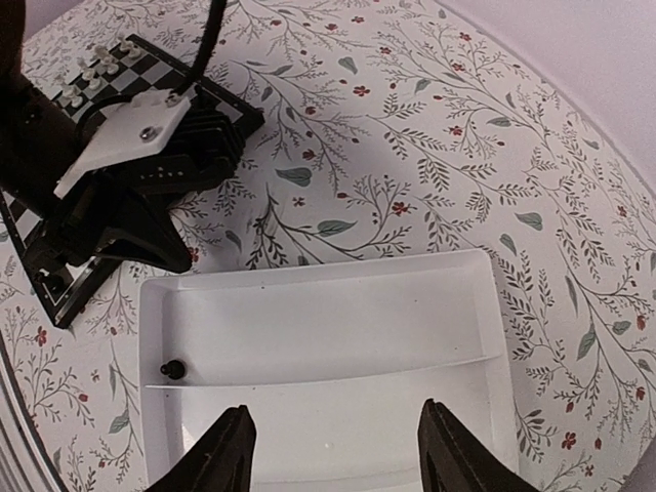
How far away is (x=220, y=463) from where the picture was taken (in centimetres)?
6.4

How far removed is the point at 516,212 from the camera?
0.298 metres

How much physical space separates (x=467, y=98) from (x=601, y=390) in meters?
0.332

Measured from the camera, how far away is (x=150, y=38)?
1.294 ft

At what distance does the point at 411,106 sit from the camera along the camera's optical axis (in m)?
0.341

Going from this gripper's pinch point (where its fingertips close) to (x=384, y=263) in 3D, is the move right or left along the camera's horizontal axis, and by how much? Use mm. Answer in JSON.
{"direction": "right", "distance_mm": 41}

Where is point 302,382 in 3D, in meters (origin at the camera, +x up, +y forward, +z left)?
(-0.103, 0.246, 0.020)

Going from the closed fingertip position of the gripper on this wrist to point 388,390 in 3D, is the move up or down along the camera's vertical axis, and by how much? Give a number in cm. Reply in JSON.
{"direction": "down", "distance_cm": 5.7}

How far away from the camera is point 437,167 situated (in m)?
0.314

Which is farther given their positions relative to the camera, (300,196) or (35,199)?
(300,196)

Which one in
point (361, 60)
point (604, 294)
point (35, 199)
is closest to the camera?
point (35, 199)

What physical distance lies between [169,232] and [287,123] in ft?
0.586

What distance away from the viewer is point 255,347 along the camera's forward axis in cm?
25.5

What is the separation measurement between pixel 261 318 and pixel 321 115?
0.669ft

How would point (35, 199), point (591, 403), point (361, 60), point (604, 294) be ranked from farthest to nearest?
point (361, 60)
point (604, 294)
point (591, 403)
point (35, 199)

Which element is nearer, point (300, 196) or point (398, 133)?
point (300, 196)

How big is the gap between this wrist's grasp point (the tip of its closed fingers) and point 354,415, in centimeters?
16.3

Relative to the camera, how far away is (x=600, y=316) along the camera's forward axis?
26.2 cm

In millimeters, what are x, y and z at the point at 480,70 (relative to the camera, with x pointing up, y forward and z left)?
(213, 367, -185)

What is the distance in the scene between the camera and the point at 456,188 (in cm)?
30.7

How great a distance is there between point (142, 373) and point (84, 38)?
0.544 meters

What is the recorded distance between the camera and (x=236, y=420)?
82mm

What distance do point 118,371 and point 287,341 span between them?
15.1cm

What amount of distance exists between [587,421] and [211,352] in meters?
0.335

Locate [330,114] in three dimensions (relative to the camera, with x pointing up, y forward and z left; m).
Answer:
(0.129, 0.335, -0.001)

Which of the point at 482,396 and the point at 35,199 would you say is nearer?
the point at 35,199

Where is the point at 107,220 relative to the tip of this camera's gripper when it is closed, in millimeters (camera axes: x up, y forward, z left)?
(64, 64, 118)
